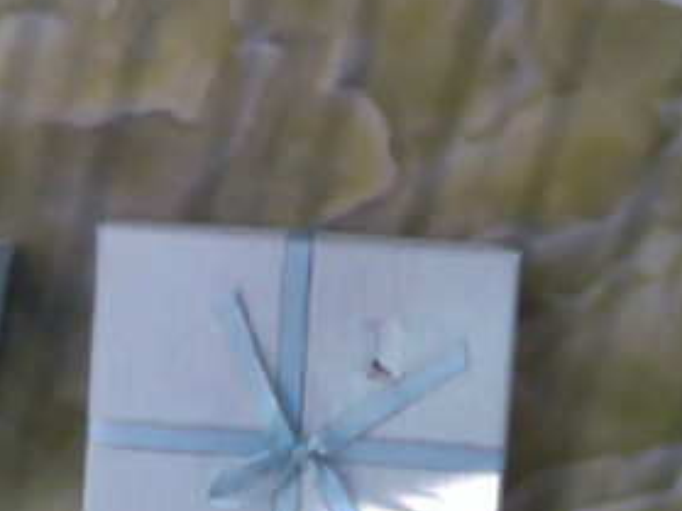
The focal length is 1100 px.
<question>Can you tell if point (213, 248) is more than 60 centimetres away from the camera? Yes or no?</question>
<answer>no</answer>
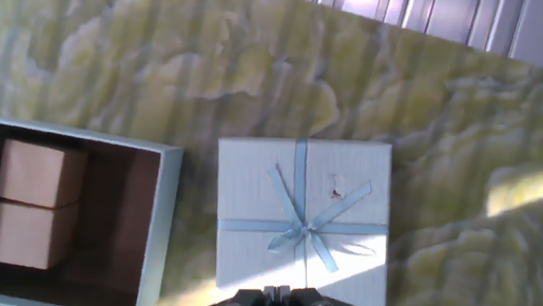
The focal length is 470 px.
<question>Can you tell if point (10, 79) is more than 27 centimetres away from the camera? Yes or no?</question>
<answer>yes</answer>
